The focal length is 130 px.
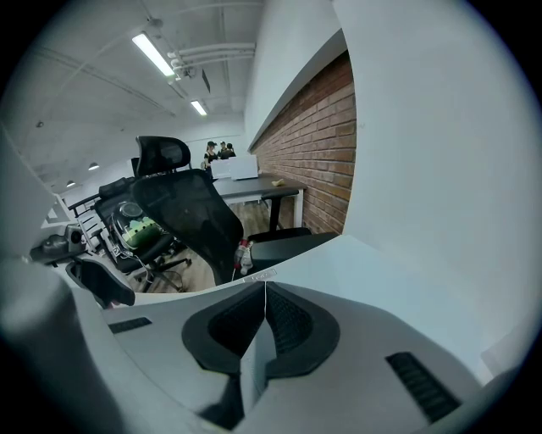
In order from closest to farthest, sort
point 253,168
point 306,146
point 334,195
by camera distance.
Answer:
1. point 334,195
2. point 306,146
3. point 253,168

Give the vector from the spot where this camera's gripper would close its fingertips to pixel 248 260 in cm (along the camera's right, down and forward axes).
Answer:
(-11.1, 16.2, 52.7)

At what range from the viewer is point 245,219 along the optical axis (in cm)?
220.8

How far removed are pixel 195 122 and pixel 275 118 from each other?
400.7 cm

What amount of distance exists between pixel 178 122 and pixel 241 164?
4.417 m

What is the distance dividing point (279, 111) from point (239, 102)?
342.0 centimetres

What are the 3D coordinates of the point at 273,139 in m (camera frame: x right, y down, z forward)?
(0.032, -1.008, 1.474)

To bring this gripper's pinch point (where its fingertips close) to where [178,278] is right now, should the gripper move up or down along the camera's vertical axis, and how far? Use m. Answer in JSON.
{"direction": "down", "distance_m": 0.578}

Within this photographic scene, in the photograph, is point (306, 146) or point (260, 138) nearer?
point (306, 146)

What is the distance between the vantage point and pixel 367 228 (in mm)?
255

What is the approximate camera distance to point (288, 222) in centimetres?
134.6

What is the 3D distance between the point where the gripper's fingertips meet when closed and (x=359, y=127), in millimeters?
352

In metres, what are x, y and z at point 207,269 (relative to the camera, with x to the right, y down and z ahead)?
(-0.684, 0.545, 1.225)

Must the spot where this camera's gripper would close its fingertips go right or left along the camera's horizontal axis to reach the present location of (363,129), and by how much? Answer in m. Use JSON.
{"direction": "right", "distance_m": 0.210}

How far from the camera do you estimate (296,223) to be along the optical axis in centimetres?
103.3

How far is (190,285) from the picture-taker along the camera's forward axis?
1.045 meters

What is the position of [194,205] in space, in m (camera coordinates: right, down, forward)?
(-0.366, -0.063, 0.552)

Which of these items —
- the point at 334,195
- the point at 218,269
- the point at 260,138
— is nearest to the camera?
the point at 218,269

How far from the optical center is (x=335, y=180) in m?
0.594

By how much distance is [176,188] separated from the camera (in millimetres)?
490

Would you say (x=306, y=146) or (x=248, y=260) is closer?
(x=248, y=260)

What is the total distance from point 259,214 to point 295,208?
55.83 inches

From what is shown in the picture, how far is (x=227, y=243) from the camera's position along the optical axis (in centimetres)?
65.8

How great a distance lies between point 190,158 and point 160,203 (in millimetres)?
371

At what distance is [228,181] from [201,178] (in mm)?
645

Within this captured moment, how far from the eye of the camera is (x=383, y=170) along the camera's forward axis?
0.194m

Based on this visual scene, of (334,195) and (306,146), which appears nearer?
(334,195)
